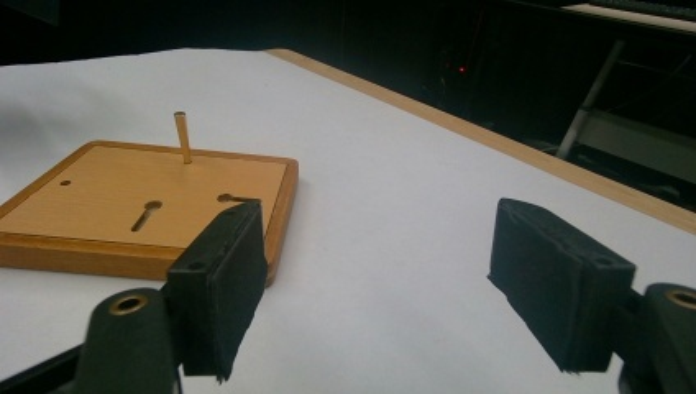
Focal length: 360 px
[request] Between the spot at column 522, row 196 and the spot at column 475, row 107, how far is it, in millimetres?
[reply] approx. 1597 mm
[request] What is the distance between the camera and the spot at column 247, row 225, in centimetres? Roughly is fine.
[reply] approx. 8 cm
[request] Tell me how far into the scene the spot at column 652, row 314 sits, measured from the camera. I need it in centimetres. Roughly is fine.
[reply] approx. 6 cm
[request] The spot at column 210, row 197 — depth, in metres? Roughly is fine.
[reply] approx. 0.24 m
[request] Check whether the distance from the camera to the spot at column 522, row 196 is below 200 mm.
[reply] no
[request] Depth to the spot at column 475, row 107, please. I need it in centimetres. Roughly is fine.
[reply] approx. 178 cm
